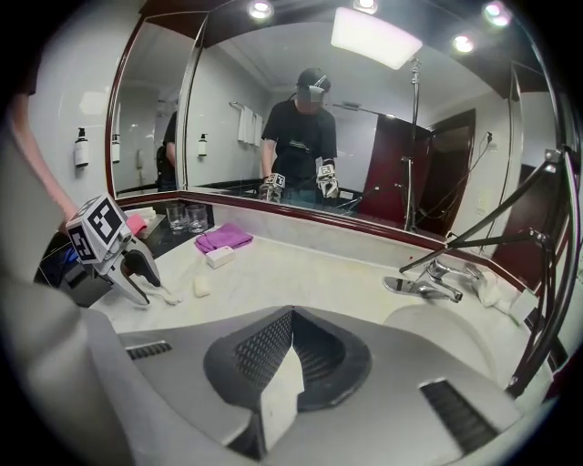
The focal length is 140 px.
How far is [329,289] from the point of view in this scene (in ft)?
1.01

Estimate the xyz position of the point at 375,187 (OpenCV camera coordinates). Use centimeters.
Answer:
(97.4, -58.6, 143.4)

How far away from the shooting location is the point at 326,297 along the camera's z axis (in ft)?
0.94

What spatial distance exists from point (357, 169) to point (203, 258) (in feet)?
7.89

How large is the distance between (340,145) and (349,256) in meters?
2.21

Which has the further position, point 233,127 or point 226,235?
point 233,127

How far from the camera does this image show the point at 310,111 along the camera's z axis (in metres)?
0.76

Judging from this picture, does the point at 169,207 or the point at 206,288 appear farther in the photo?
the point at 169,207

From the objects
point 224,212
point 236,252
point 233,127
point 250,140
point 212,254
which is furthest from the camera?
point 250,140

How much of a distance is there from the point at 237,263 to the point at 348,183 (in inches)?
91.25

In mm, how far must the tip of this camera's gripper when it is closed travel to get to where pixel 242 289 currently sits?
207

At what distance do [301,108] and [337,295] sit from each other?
112.6 cm

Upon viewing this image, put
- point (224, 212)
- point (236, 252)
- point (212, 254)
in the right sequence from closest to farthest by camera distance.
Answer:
point (212, 254)
point (236, 252)
point (224, 212)

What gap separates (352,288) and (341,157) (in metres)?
2.29

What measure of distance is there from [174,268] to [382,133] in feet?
6.69

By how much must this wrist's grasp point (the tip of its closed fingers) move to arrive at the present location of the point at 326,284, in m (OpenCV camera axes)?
(0.089, 0.065, 0.216)

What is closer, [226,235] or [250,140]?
[226,235]

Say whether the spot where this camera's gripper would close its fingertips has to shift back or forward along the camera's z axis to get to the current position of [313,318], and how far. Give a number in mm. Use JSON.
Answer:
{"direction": "back", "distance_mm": 20}

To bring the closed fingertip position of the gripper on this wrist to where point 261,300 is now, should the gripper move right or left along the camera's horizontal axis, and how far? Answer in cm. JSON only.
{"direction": "left", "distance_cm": 5.6}

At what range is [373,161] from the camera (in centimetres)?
134.6

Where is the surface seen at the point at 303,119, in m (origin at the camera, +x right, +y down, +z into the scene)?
(0.073, -0.817, 0.789)

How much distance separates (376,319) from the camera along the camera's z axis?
0.773 ft

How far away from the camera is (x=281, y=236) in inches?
18.35

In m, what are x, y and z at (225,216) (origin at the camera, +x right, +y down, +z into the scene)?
(-0.262, -0.078, 0.496)

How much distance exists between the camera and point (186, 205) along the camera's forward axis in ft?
1.74

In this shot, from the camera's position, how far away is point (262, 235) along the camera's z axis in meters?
0.48

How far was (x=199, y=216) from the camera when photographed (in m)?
0.45
